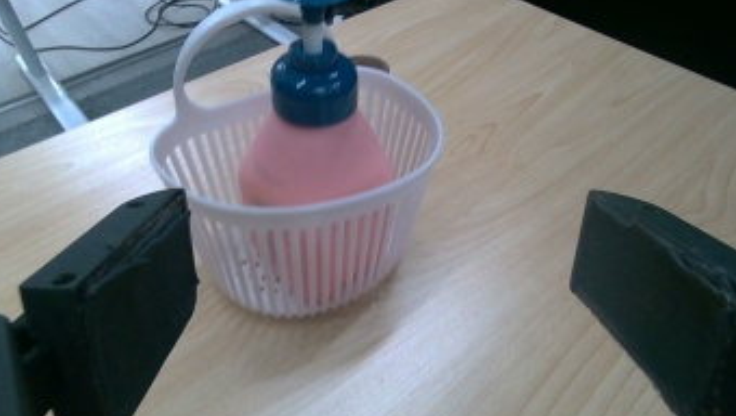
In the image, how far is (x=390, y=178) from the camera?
0.770 feet

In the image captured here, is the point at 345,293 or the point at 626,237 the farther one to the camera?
the point at 345,293

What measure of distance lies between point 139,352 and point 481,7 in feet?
1.828

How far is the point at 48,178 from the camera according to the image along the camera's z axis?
1.087 ft

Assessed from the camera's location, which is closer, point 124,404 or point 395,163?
point 124,404

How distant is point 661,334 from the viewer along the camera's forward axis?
7.9cm

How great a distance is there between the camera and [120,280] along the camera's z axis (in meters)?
0.071

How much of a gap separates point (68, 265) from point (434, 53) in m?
0.449

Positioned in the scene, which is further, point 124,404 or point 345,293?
point 345,293

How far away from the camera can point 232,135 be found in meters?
0.254

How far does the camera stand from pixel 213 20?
8.31 inches

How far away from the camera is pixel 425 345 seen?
25.8 centimetres

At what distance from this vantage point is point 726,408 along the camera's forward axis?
0.230 feet

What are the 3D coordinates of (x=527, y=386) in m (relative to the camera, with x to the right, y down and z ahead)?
(0.083, 0.094, 0.246)

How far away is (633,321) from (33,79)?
5.800 feet

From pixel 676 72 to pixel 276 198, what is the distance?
1.456 ft

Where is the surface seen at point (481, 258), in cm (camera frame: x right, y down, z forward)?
(7.2, 3.3, 30.1)
